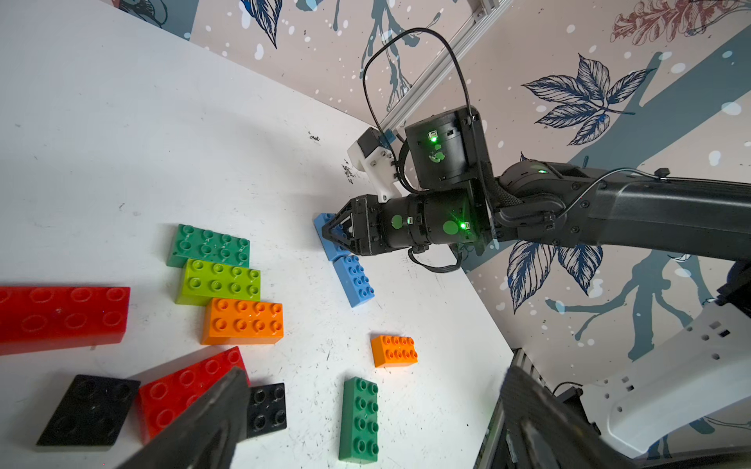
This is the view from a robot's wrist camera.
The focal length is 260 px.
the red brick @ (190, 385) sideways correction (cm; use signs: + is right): -12.7
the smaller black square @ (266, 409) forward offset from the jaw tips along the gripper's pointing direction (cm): 6.3
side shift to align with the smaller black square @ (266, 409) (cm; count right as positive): -8.4
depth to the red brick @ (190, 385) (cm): 18.2
